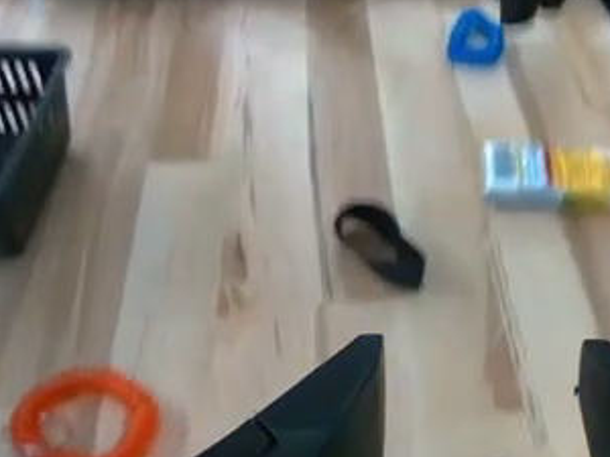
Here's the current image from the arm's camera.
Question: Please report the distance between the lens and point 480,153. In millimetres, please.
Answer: 378 mm.

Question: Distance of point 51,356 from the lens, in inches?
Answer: 12.0 in.

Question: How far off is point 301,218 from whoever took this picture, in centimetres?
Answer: 35.2 cm.

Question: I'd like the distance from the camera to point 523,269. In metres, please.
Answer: 0.318 m.

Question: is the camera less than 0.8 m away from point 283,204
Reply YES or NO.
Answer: YES.

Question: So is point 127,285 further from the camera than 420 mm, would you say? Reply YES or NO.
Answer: NO.

